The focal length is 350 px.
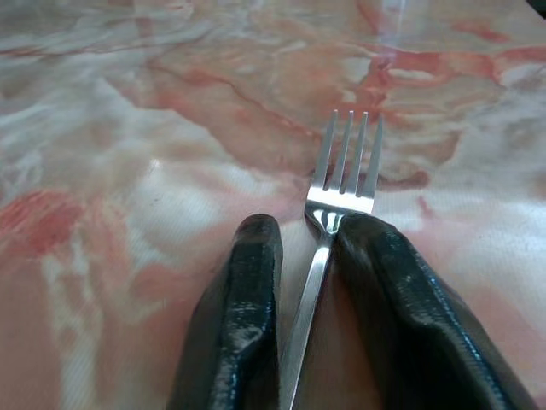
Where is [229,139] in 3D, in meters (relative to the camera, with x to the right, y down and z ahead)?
(-0.020, -0.029, 0.161)

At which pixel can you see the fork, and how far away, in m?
[337, 183], 0.132 m

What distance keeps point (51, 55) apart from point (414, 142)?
26.2 cm

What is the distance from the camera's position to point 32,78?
225 mm

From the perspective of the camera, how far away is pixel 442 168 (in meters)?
0.139

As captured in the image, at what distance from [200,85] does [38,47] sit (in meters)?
0.162

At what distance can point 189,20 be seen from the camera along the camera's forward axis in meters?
0.291

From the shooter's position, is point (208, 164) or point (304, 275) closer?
point (304, 275)

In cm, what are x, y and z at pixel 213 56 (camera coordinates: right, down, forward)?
(-4.0, -9.8, 23.2)

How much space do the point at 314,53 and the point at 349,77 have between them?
41mm

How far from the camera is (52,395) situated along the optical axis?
8.6 cm

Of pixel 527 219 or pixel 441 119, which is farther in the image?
pixel 441 119

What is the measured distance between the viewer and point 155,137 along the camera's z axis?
0.166 m

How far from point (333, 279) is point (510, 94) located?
152 mm

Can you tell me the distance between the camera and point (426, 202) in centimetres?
12.6

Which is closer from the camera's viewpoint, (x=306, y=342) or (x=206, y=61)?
(x=306, y=342)

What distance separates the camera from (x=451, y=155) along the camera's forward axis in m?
0.144

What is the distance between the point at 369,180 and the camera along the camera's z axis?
0.440 feet
